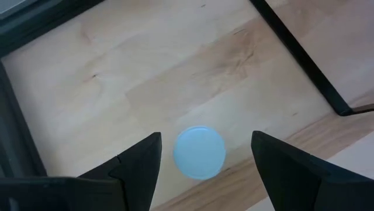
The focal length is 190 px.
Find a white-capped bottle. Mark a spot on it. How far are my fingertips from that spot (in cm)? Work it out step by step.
Where the fingertips would meet: pixel (206, 140), depth ~ 11.0 cm
White-capped bottle: pixel (199, 153), depth ~ 9.1 cm
Ahead = object depth - fingertip depth = 9.1 - 11.0 = -1.9 cm
Right of the fingertips ~ -0.5 cm
Down from the fingertips ~ 0.3 cm
Straight-line distance = sqrt(ahead**2 + right**2 + down**2) = sqrt((-1.9)**2 + (-0.5)**2 + 0.3**2) = 2.0 cm
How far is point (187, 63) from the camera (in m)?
0.169
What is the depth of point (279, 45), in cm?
16.7
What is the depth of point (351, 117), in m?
0.151
